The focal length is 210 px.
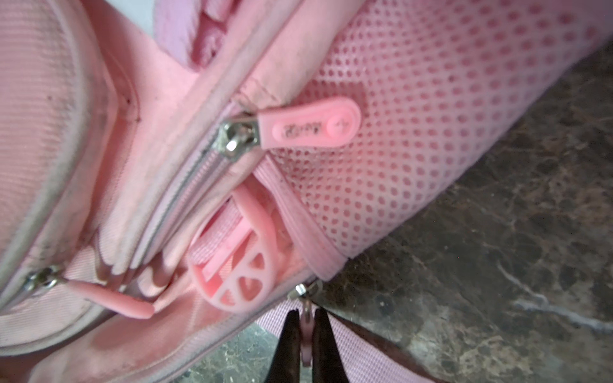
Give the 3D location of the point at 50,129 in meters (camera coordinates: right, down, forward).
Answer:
(-0.073, -0.019, 0.062)

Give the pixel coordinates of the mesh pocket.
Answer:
[431,99]

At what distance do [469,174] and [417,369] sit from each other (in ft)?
0.306

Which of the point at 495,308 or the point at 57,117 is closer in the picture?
the point at 57,117

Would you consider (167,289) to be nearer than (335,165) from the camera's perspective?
No

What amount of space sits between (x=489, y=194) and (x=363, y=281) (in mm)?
68

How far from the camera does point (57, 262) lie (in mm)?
76

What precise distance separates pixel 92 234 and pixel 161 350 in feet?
0.153

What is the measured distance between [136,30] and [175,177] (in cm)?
4.1

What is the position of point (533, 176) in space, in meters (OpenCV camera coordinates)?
(0.098, -0.009, 0.092)

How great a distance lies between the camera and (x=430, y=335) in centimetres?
10.6

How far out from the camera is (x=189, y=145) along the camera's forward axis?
59 mm

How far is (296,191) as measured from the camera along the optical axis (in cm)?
6.4

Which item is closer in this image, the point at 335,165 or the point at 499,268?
the point at 335,165

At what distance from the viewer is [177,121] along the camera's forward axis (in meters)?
0.058

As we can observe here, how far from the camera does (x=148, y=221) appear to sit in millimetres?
70

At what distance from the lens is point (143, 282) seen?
0.268 feet

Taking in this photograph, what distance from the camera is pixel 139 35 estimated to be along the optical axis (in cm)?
6.2
